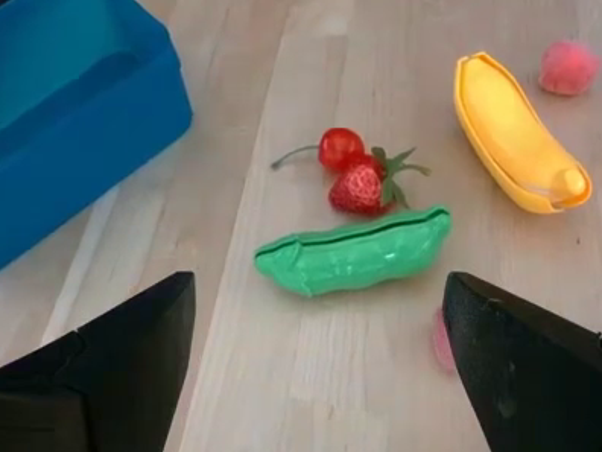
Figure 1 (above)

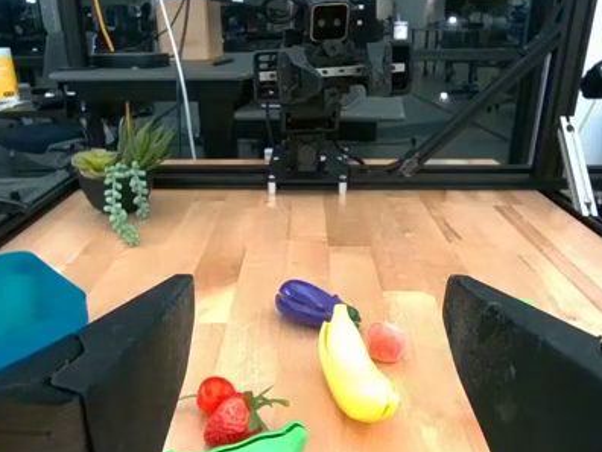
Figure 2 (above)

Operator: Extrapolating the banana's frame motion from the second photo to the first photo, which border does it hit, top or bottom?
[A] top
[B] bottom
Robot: A
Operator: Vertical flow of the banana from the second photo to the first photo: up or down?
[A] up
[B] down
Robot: A
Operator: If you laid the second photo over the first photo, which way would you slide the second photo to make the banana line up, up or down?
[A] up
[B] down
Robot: A
